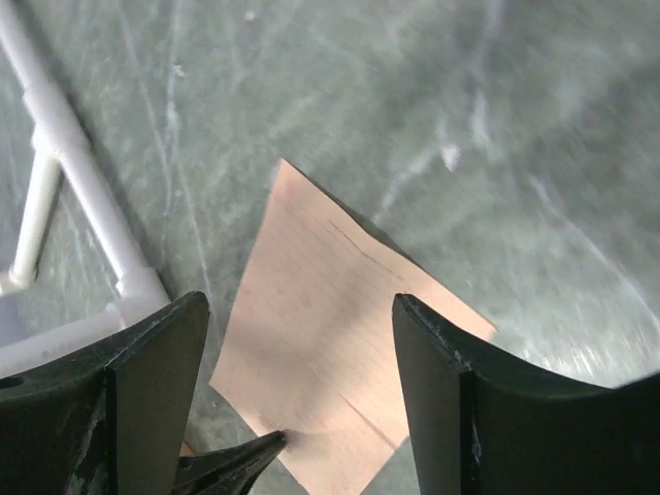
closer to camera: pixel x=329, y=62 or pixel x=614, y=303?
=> Pixel x=614, y=303.
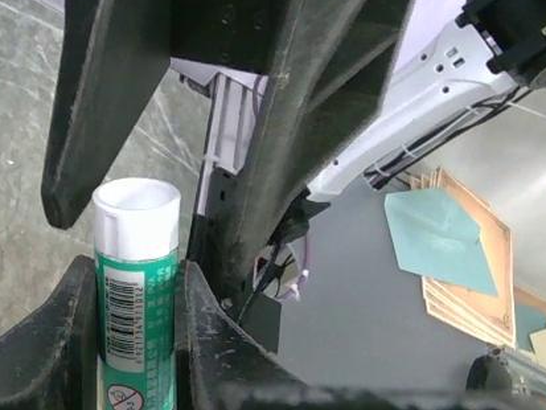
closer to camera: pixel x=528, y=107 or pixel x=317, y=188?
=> Pixel x=317, y=188.
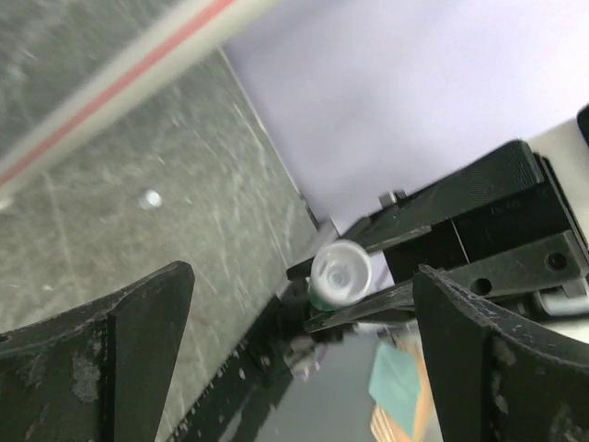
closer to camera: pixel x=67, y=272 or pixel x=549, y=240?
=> Pixel x=549, y=240.
